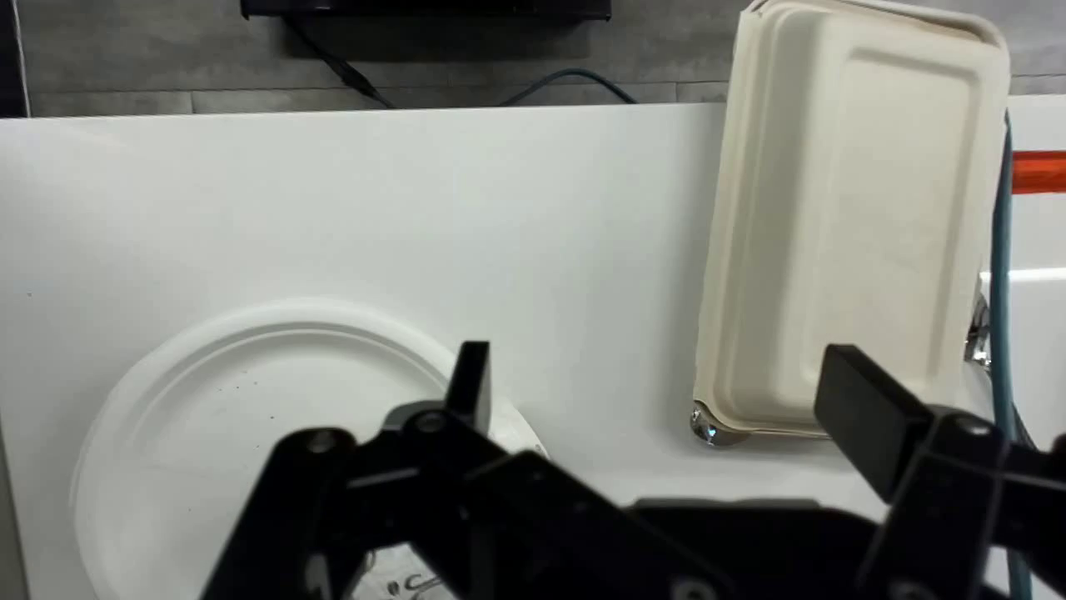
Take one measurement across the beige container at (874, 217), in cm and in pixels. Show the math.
True span ~ 14.1 cm
Edge pixels: (714, 211), (989, 246)
Apparent span = sqrt((989 - 714)**2 + (246 - 211)**2) = 277 px
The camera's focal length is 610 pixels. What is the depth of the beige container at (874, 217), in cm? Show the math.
Depth = focal length * true span / apparent span = 610 * 14.1 / 277 = 31.1 cm
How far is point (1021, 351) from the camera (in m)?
0.402
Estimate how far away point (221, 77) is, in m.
1.100
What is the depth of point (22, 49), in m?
1.048
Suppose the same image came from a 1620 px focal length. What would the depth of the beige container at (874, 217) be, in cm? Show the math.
Depth = focal length * true span / apparent span = 1620 * 14.1 / 277 = 82.5 cm
